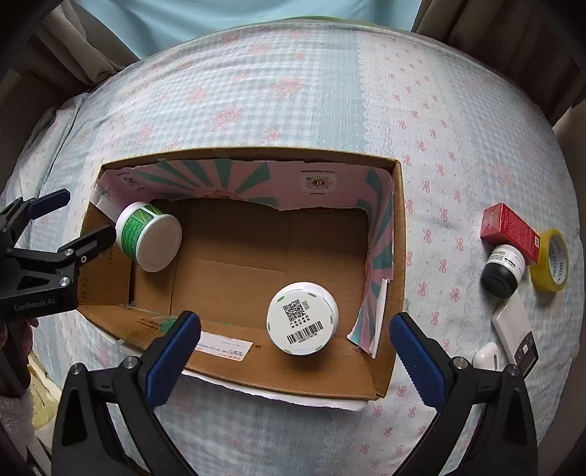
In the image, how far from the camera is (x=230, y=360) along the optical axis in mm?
141

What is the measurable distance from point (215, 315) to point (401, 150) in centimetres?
28.0

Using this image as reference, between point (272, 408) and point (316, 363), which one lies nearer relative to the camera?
point (316, 363)

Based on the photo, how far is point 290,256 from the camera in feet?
0.718

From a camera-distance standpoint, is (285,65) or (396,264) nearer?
(396,264)

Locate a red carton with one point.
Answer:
(509,234)

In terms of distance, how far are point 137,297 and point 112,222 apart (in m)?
0.099

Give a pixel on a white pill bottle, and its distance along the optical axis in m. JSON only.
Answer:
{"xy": [302, 322], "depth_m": 0.115}

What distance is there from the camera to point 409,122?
230 millimetres

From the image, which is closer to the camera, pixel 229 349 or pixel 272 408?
pixel 229 349

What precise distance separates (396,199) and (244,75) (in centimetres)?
32.5

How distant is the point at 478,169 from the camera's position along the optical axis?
0.683ft

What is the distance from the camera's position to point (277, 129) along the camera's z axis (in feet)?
0.819

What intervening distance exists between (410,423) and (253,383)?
0.665 feet

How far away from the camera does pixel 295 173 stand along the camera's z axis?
0.530 ft

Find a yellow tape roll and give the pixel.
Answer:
[553,260]

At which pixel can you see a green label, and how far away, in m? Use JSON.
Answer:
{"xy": [133, 233], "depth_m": 0.177}

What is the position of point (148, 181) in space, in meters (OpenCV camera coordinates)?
(-0.154, -0.073, 0.197)

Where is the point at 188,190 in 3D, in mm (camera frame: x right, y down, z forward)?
(-111, -64, 215)

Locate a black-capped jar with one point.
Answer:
(502, 271)

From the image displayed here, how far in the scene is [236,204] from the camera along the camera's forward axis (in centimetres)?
23.4

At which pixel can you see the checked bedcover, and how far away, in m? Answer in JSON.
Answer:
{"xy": [293, 92], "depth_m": 0.258}

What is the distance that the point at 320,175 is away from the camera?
6.38 inches
